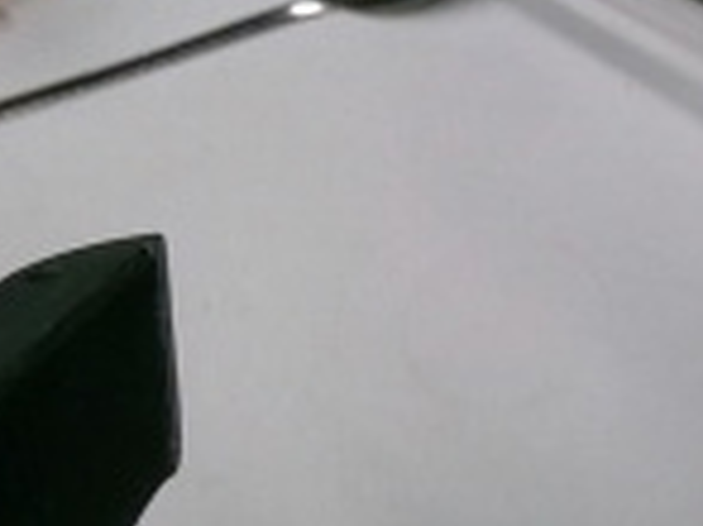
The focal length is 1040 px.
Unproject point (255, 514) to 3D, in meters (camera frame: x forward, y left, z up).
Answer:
(0.182, 0.015, -0.042)

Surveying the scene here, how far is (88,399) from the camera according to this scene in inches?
3.21

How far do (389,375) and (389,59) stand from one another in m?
0.090

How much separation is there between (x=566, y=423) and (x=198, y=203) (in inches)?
3.91

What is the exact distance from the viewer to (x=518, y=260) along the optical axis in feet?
0.660

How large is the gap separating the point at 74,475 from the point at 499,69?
177mm

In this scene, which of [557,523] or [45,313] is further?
[557,523]

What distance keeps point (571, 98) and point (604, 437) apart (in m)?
0.086

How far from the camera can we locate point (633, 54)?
230mm

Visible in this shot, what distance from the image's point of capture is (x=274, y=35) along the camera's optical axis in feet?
0.875

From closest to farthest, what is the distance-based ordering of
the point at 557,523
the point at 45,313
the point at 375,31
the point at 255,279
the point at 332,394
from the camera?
the point at 45,313 < the point at 557,523 < the point at 332,394 < the point at 255,279 < the point at 375,31

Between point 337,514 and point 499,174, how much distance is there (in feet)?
0.259

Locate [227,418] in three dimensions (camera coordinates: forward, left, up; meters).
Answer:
(0.196, 0.021, -0.028)

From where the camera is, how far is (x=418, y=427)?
18.4cm

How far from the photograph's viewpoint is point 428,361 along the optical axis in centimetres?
19.2

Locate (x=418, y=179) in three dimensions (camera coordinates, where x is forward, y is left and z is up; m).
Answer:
(0.222, -0.015, 0.018)

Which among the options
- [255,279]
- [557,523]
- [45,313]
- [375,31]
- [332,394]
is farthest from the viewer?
[375,31]

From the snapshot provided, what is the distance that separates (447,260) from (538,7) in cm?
8.1

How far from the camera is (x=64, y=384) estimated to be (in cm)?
7.9

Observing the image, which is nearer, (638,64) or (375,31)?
(638,64)

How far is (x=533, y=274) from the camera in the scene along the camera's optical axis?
0.198 metres

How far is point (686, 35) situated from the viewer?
230mm

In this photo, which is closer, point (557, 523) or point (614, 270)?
point (557, 523)
